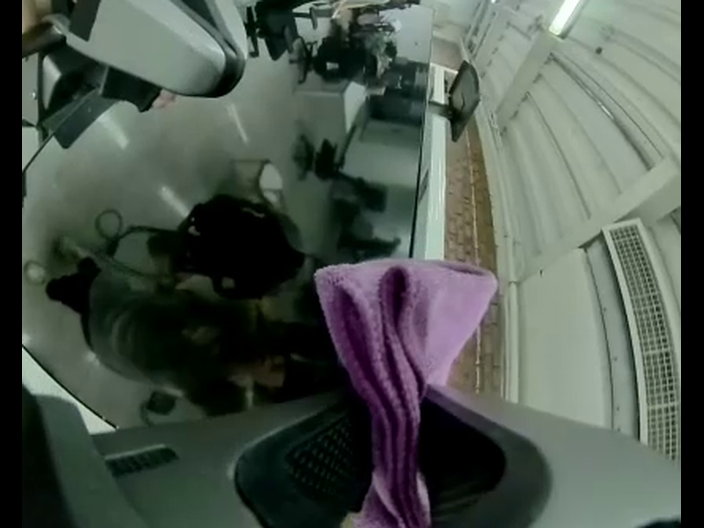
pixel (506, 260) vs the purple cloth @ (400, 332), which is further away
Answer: pixel (506, 260)
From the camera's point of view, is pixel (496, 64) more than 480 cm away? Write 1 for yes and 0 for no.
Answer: 0
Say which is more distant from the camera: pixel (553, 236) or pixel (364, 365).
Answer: pixel (553, 236)
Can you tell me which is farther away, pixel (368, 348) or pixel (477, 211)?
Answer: pixel (477, 211)
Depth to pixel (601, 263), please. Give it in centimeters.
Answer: 64.1
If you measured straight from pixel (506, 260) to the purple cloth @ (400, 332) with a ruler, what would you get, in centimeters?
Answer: 147.0
